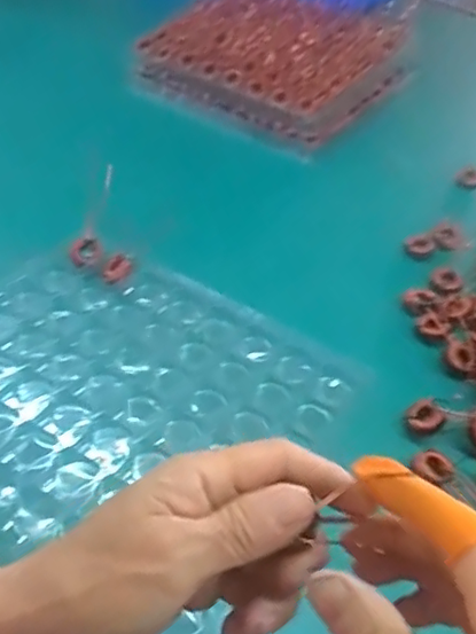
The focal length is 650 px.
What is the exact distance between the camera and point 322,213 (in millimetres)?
681

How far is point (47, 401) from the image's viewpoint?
43.6 cm

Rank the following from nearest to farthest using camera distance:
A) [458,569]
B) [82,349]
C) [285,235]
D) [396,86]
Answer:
[458,569] < [82,349] < [285,235] < [396,86]

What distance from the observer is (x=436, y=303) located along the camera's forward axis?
555 millimetres

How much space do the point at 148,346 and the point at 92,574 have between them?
27.5cm

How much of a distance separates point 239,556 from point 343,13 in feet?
2.676

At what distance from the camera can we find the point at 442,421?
464 millimetres

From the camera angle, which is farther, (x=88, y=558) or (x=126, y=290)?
(x=126, y=290)

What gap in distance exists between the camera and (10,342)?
472 millimetres

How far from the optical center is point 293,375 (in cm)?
49.0

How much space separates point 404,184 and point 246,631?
1.857 ft

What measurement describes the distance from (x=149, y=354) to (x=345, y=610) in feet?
0.969

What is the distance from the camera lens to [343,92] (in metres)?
0.757

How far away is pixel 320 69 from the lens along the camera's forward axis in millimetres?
772

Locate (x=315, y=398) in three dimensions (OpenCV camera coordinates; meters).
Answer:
(0.057, 0.060, 0.481)

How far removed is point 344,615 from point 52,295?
0.367 metres

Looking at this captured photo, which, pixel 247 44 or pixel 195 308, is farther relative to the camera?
pixel 247 44

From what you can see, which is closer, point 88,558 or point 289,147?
point 88,558

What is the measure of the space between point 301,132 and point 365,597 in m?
0.604

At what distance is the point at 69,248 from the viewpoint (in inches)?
21.50

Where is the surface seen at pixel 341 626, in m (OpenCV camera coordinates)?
(0.035, 0.106, 0.222)

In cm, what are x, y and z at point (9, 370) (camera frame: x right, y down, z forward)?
(-16.1, 3.8, 45.2)

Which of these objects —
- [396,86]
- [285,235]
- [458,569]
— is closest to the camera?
[458,569]
